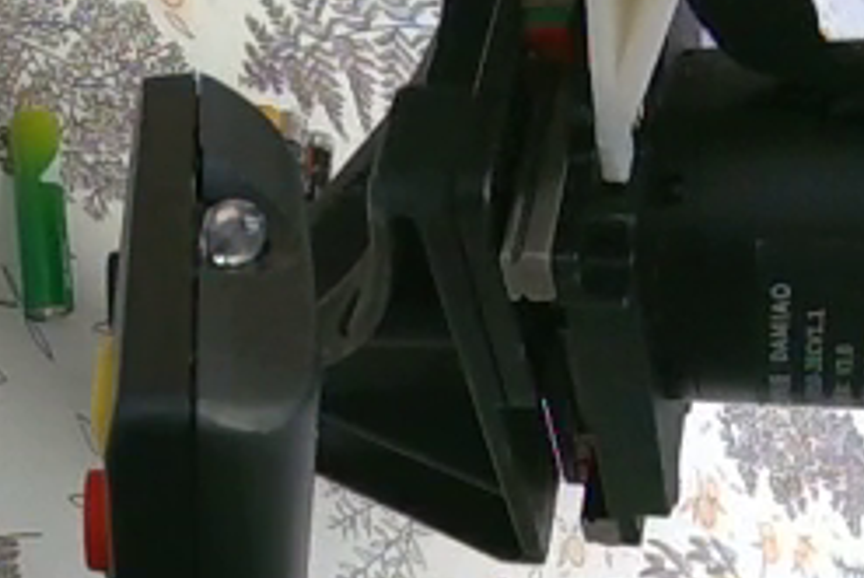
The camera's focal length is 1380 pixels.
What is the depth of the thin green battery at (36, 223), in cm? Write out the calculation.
Actual span: about 4.4 cm
Opposite edges: (29, 109), (42, 315)
Apparent span = sqrt((42 - 29)^2 + (315 - 109)^2) = 206 px
Depth = focal length * actual span / apparent span = 1380 * 4.4 / 206 = 29.5 cm
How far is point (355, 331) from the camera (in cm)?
22.2
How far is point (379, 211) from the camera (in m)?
0.19
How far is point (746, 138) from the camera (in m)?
0.20
